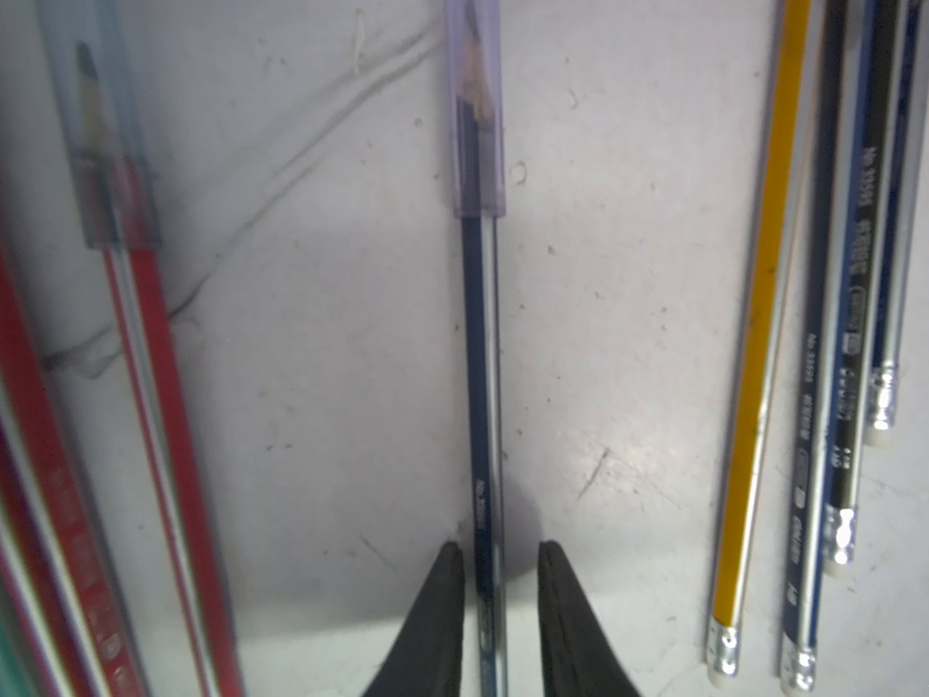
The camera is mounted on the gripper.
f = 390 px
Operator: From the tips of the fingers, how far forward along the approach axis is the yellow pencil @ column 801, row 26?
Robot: 1.5 in
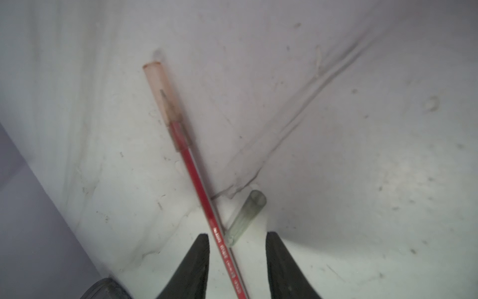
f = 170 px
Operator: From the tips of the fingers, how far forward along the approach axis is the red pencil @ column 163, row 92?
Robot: 1.5 in
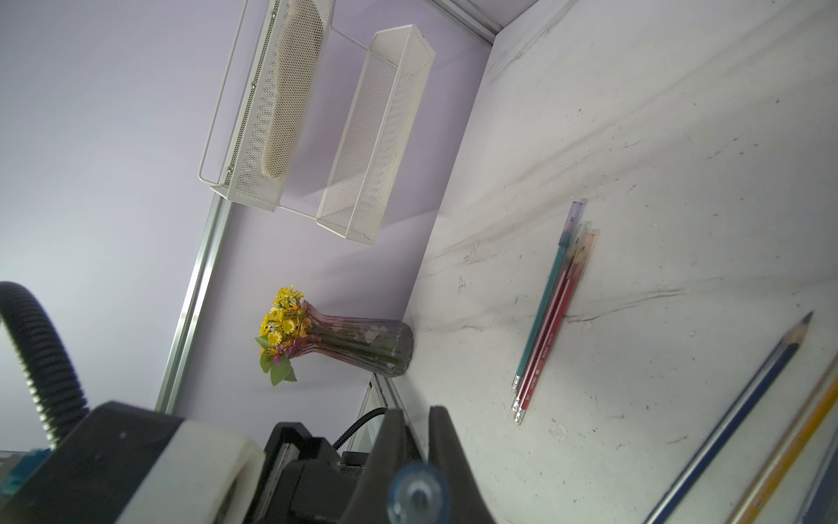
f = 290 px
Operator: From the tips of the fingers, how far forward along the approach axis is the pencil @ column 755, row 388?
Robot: 2.4 in
